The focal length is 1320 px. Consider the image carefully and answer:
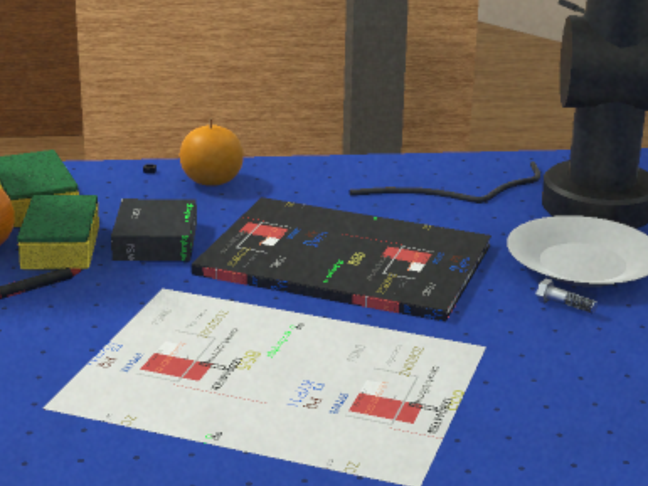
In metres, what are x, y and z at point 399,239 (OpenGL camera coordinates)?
(0.073, 0.003, -1.270)

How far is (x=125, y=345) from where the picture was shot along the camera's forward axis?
3.615ft

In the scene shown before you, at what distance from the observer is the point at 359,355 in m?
1.09

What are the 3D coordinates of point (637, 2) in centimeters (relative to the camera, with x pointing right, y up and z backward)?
(29.6, 22.8, -123.8)

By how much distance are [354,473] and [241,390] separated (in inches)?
5.44

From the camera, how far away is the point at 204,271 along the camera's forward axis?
1213mm

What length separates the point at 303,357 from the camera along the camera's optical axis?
1.09 meters

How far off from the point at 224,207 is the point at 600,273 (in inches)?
15.24

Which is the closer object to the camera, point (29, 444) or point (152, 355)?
point (29, 444)

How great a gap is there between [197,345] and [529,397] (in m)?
0.28

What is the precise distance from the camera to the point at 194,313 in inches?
45.39

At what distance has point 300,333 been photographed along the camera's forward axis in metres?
1.12

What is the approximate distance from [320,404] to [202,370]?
10.6 cm

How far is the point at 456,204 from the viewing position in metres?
1.38

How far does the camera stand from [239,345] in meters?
1.10
